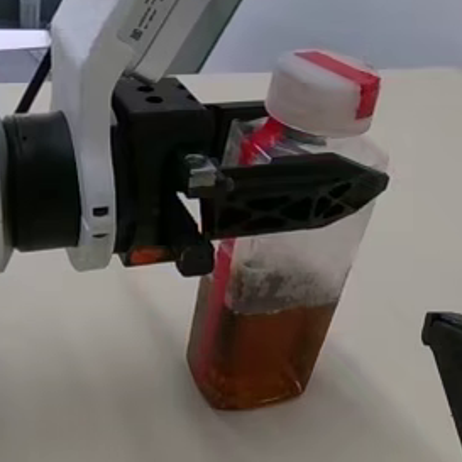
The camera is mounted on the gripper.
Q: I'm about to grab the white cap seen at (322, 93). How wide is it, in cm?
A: approx. 3.6 cm
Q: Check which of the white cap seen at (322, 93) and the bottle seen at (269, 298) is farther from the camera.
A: the bottle
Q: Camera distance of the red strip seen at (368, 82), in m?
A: approx. 0.220 m
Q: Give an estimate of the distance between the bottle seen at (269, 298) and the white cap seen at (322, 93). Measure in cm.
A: approx. 8.9 cm
